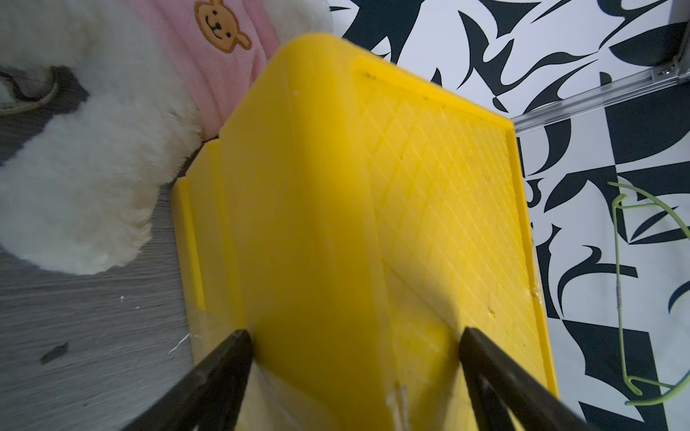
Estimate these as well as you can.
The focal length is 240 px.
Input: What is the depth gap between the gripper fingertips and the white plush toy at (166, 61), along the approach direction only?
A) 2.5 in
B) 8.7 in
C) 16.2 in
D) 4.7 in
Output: D
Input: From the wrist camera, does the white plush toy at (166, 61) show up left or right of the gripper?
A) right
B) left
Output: B
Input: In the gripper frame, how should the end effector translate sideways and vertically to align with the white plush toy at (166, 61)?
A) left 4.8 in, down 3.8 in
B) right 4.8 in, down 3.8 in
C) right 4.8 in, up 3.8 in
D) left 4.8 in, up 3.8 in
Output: D
